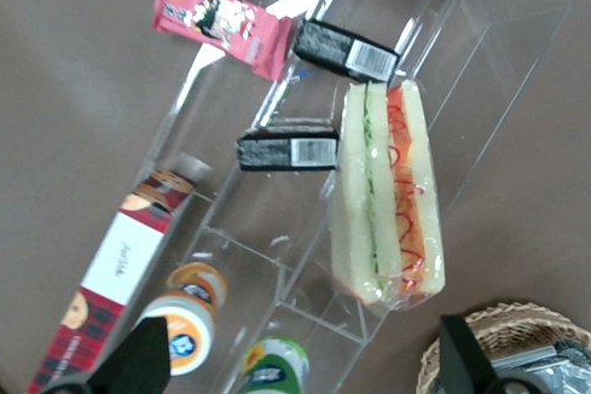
**lateral offset of the sandwich located at 387,197 from the gripper fingers?**
Right by 0.037 metres

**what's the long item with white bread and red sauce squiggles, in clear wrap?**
a wrapped sandwich

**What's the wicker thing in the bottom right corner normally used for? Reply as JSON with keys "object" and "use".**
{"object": "basket", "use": "holding or carrying items"}

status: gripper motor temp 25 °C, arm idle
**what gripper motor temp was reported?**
25 °C

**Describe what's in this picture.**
A gripper camera looks down at a clear divided tray with a wrapped sandwich, two small dark boxes with barcodes, a pink packet, a long red and white cookie box and some small tubs or bottles, with a wicker basket at the lower right.

